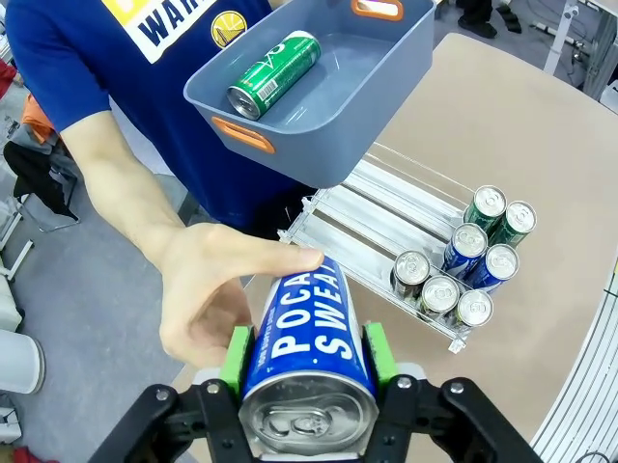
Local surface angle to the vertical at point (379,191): 89 deg
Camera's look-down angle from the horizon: 65 deg
